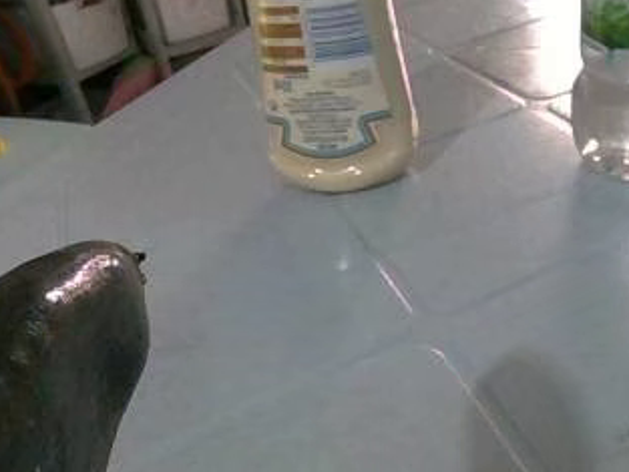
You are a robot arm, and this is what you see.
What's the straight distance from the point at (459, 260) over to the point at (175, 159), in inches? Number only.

6.7

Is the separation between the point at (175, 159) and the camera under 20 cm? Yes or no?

No

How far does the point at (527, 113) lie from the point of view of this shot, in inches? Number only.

14.7

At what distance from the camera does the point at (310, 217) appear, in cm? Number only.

32.0

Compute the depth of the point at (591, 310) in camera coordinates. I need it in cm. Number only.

23.8

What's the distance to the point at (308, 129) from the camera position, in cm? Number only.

31.4

